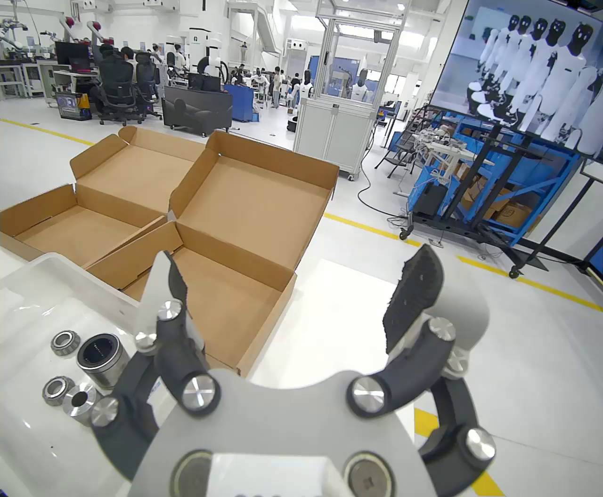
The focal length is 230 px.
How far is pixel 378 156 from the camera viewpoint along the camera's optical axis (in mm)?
4196

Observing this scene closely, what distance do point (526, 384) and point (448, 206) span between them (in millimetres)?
1490

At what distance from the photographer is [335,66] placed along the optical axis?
2622 mm

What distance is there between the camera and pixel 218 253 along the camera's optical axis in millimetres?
508

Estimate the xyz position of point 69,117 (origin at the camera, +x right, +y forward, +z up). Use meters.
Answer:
(-3.342, 3.068, 1.809)

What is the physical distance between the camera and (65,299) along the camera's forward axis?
0.387 m

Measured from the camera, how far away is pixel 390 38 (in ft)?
7.670

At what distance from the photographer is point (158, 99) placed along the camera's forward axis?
3741 millimetres

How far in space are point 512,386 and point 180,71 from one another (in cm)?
512.9

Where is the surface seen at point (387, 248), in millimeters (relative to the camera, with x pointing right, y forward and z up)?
(760, 1844, -78)

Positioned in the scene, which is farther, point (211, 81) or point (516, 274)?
point (211, 81)

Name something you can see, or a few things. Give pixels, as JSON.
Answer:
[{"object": "small ring", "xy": [65, 342]}, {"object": "tray", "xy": [27, 274]}]

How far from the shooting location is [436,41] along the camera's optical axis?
430.7cm

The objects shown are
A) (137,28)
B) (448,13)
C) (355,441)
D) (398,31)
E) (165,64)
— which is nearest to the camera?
(355,441)

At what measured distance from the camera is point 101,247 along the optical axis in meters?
0.499

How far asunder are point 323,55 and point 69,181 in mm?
2759

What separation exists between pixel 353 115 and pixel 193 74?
254.2 cm

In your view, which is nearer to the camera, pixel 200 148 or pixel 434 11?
pixel 200 148
